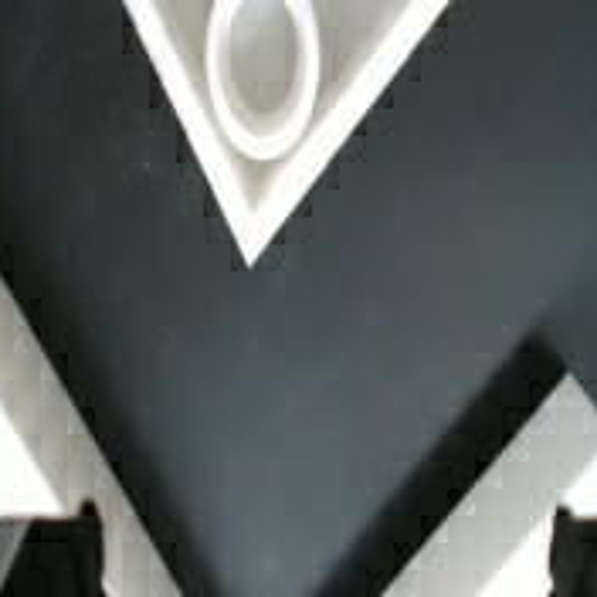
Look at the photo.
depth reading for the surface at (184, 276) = 0.193 m
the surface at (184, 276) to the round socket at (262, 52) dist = 0.054 m
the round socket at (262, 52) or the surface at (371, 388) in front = The round socket at (262, 52)
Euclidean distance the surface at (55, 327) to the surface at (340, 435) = 0.108 m
